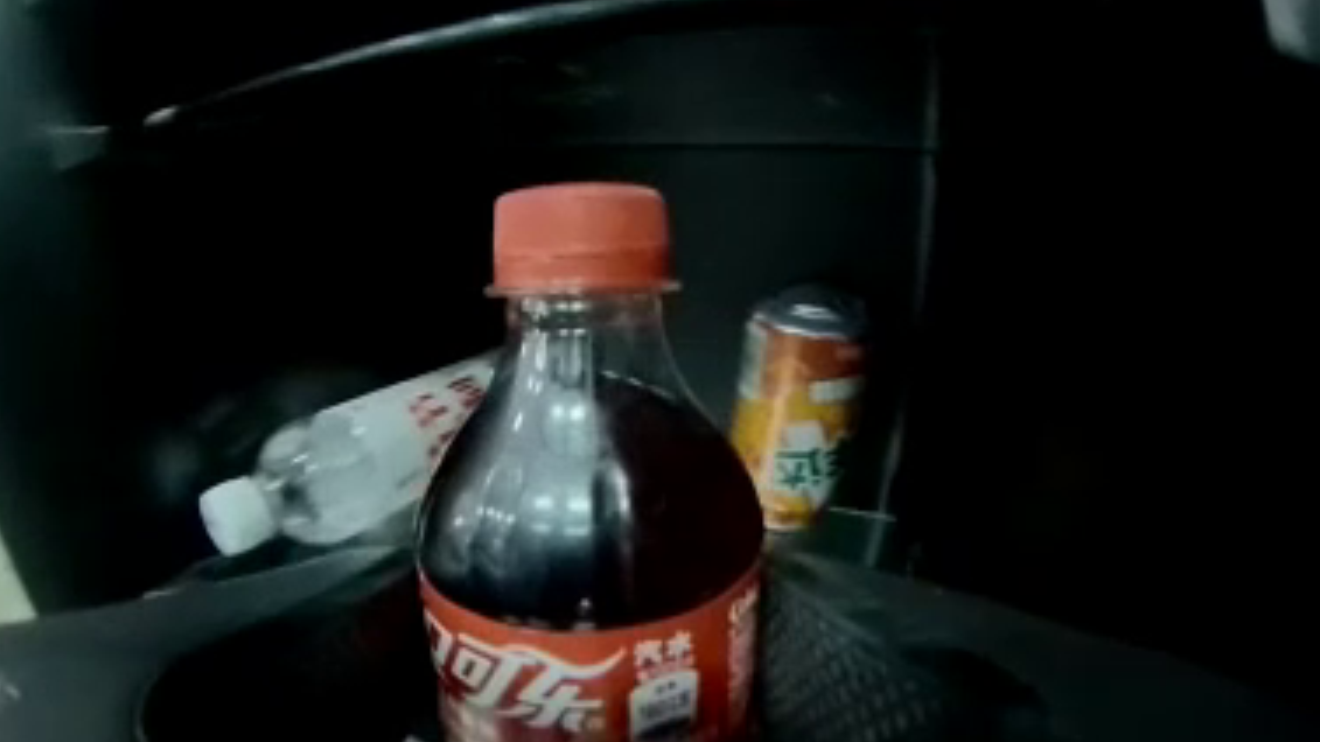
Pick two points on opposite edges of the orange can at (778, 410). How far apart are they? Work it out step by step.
Actual span ≈ 5.9 cm
Edge pixels: (736, 403), (853, 423)
Span in pixels = √((853 − 736)² + (423 − 403)²) = 119 px
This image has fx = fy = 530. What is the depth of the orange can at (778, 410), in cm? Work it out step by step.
Distance = focal length × actual span / span in pixels = 530 × 5.9 / 119 = 26.3 cm
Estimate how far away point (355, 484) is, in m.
0.229
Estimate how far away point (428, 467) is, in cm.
26.2
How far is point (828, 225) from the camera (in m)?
0.281
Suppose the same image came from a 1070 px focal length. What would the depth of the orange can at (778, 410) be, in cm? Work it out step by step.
Distance = focal length × actual span / span in pixels = 1070 × 5.9 / 119 = 53.1 cm
